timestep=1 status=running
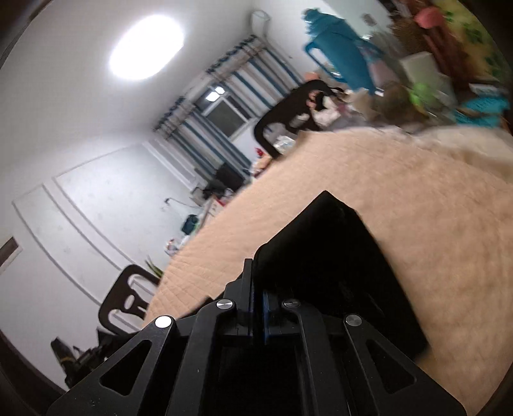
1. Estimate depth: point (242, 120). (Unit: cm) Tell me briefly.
The range from the camera to point (242, 120) is 401 centimeters.
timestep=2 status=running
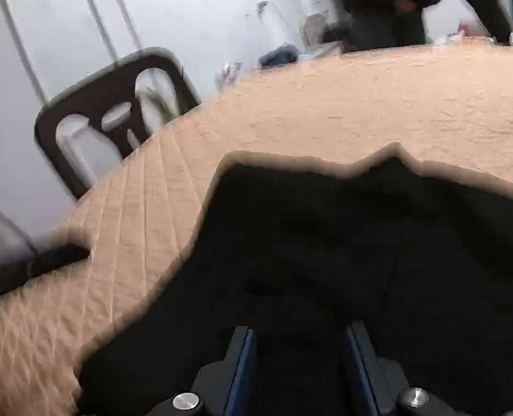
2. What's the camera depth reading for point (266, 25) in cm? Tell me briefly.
The z-distance from the camera to point (266, 25) is 257 centimeters.
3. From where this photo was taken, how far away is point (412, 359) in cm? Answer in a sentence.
The distance between the camera and point (412, 359) comes out to 12 centimeters.
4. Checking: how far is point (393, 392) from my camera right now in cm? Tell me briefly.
Point (393, 392) is at a depth of 7 centimeters.
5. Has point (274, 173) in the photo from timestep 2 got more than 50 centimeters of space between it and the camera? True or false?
false
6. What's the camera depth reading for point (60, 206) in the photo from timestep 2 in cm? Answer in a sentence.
Measured from the camera, point (60, 206) in the photo from timestep 2 is 135 centimeters away.
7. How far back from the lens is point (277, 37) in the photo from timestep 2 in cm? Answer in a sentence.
The camera sees point (277, 37) in the photo from timestep 2 at a depth of 270 centimeters.
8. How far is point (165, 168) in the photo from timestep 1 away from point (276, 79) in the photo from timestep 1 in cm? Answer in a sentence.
The straight-line distance between point (165, 168) in the photo from timestep 1 and point (276, 79) in the photo from timestep 1 is 298 centimeters.
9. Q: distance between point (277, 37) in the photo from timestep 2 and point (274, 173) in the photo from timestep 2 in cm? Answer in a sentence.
Point (277, 37) in the photo from timestep 2 and point (274, 173) in the photo from timestep 2 sit about 286 centimeters from each other.
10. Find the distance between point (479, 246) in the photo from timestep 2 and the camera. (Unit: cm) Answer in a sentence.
From where the picture was taken, point (479, 246) in the photo from timestep 2 is about 15 centimeters away.
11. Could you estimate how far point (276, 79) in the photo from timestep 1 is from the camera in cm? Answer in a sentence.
The camera sees point (276, 79) in the photo from timestep 1 at a depth of 354 centimeters.
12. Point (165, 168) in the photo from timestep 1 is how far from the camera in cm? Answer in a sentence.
The depth at point (165, 168) in the photo from timestep 1 is 343 centimeters.
